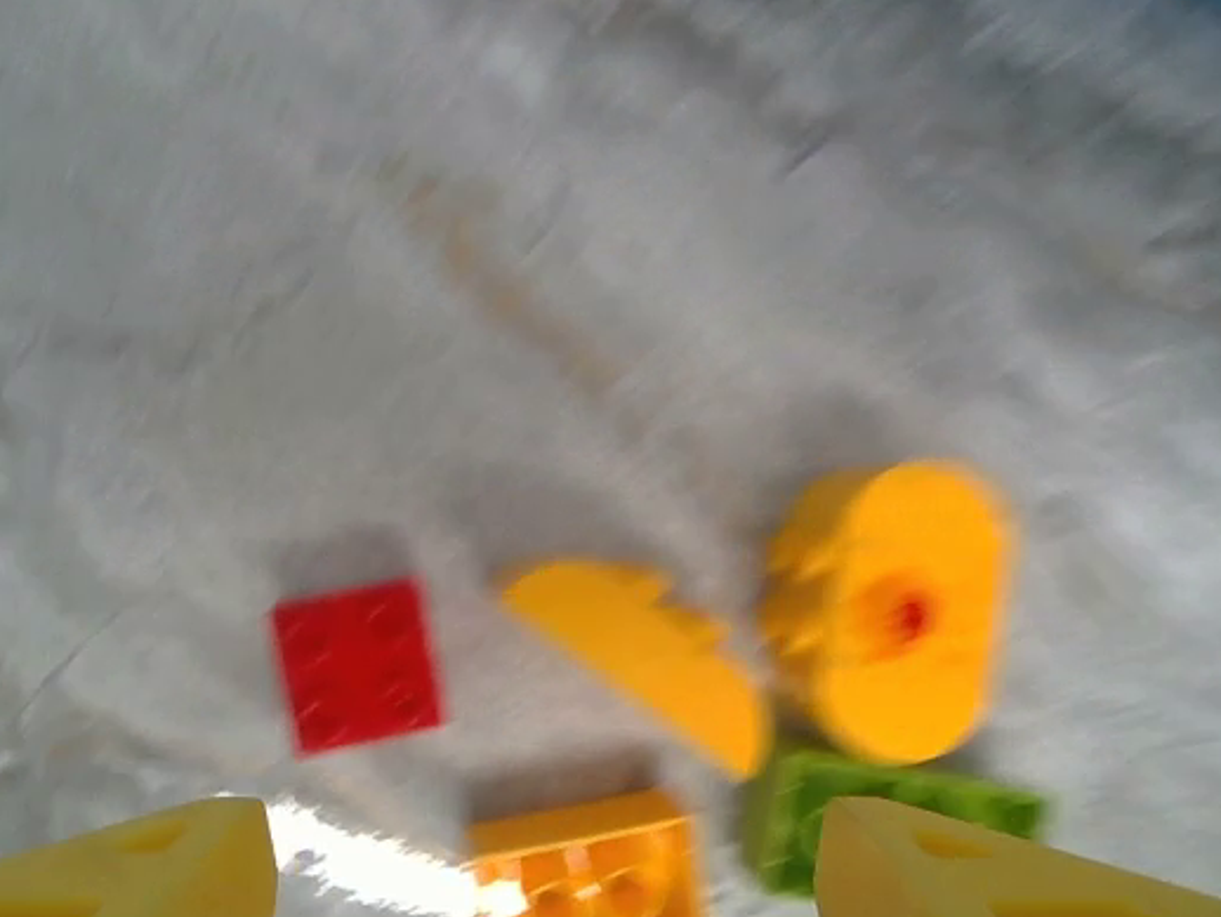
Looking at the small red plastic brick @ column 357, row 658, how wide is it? The small red plastic brick @ column 357, row 658: about 3.0 cm.
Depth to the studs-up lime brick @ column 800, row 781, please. Close to 20.0 cm.
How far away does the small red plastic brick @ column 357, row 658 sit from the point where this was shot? 18.8 cm.
